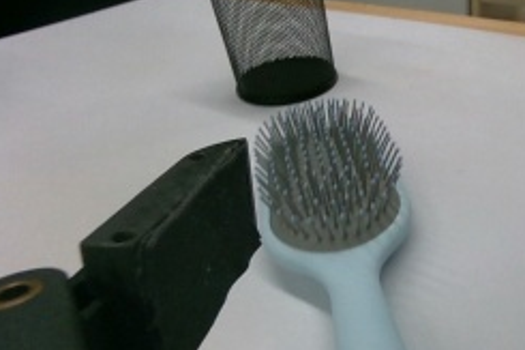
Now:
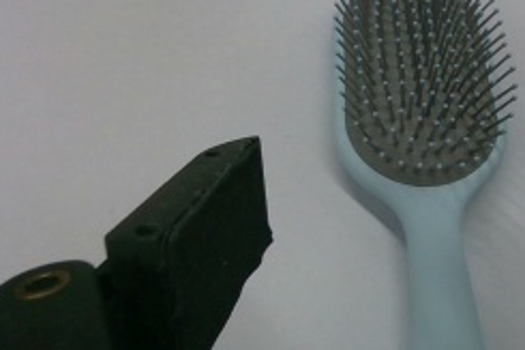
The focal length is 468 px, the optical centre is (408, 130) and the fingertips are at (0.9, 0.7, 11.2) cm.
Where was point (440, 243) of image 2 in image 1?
[359, 289]
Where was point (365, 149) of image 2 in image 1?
[287, 234]
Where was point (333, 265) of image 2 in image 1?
[265, 346]
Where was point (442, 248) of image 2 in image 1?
[361, 292]
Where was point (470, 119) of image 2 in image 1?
[374, 197]
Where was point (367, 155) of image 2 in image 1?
[289, 238]
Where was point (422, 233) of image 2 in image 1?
[343, 287]
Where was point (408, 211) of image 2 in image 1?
[328, 273]
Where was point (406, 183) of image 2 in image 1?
[324, 252]
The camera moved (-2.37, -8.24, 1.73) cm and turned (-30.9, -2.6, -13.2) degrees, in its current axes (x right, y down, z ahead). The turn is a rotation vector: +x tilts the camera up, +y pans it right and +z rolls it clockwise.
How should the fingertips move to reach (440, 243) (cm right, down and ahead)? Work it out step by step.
Same point in image 1: (359, 289)
Lens distortion: small
Corrected for the turn = (359, 289) rotated by (30.9, 2.6, 13.2) degrees = (377, 19)
Parallax in y = 19 - 243 = -224 px
Pixels from centre = 19 - 130 = -111 px
Depth = (focal length * move down - pixels from centre * move ahead) / parallax = (468 * (-8.24) - (-111) * 1.73) / (-224) = (-3856.32 - (-192.03)) / (-224) = -3664.29 / (-224) = 16.4 cm
Right of the camera = (x - centre x) * depth / focal length = (440 - 408) * 16.4 / 468 = 1.1 cm
Down from the camera = (y - centre y) * depth / focal length = (243 - 130) * 16.4 / 468 = 4.0 cm
From the fingertips = (right, down, depth) - fingertips = (1.1, 4.0, 16.4) - (0.9, 0.7, 11.2) = (0.2, 3.3, 5.2) cm
Would closing now pinch that exact spot? no
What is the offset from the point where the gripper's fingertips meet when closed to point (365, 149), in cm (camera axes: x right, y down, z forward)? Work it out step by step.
Same point in image 1: (287, 234)
Lens distortion: small
Corrected for the turn = (287, 234) rotated by (30.9, 2.6, 13.2) degrees = (314, -53)
Parallax in y = -53 - 149 = -202 px
Pixels from centre = -53 - 130 = -183 px
Depth = (focal length * move down - pixels from centre * move ahead) / parallax = (468 * (-8.24) - (-183) * 1.73) / (-202) = (-3856.32 - (-316.59)) / (-202) = -3539.73 / (-202) = 17.5 cm
Right of the camera = (x - centre x) * depth / focal length = (365 - 408) * 17.5 / 468 = -1.6 cm
Down from the camera = (y - centre y) * depth / focal length = (149 - 130) * 17.5 / 468 = 0.7 cm
From the fingertips = (right, down, depth) - fingertips = (-1.6, 0.7, 17.5) - (0.9, 0.7, 11.2) = (-2.5, 0.0, 6.3) cm
Would closing now pinch that exact spot? no
